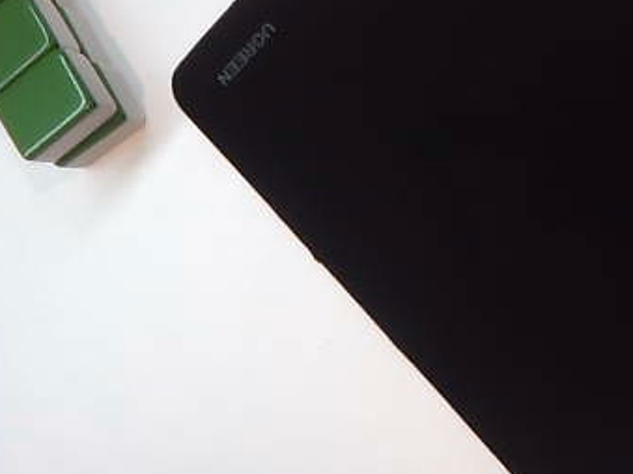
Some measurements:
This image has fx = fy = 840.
**Question:** Depth of the surface at (105, 432) from the viewer in mm? Leave out the unit.
**Answer:** 430

**Question:** Depth of the counter located at (15, 348) from the viewer in mm? Leave out the unit.
**Answer:** 447

**Question:** Depth of the surface at (288, 295) from the viewer in mm? Leave out the unit.
**Answer:** 394

**Question:** Depth of the black mat located at (555, 159) from the viewer in mm? Leave out the unit.
**Answer:** 348

**Question:** Depth of the surface at (297, 124) from the viewer in mm? Leave out the unit.
**Answer:** 387

**Question:** Depth of the surface at (47, 340) from the viewer in mm? Leave out the unit.
**Answer:** 440

**Question:** What is the distance between the camera and the surface at (198, 275) in mm? Leave out the unit.
**Answer:** 410

**Question:** The surface at (271, 346) — depth in mm? Leave out the unit.
**Answer:** 398

